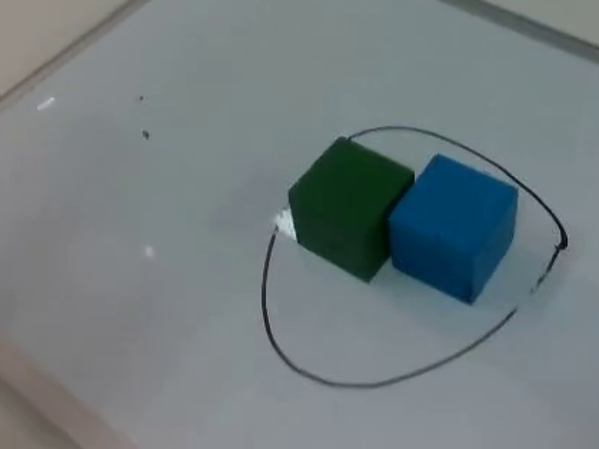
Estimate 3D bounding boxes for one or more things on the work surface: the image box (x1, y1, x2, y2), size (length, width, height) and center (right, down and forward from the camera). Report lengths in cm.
1. blue cube: [389, 154, 518, 303]; [5.1, 5.0, 5.6]; [8.3, 0.8, 46.3] cm
2. green cube: [289, 137, 415, 282]; [5.2, 5.1, 5.5]; [3.0, -0.3, 47.8] cm

